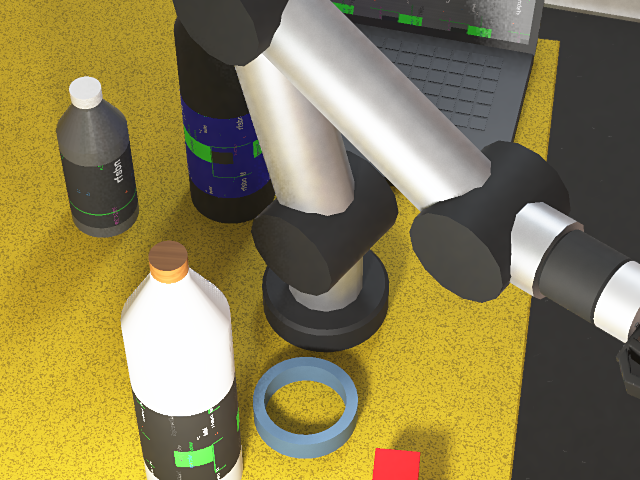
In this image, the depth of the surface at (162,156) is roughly 1.77 metres.
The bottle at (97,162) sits 1.61 metres from the camera.
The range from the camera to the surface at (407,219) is 1.71 metres.
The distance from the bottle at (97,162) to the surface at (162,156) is 0.16 metres.
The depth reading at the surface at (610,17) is 3.18 metres.
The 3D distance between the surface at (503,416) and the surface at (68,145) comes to 0.49 metres.
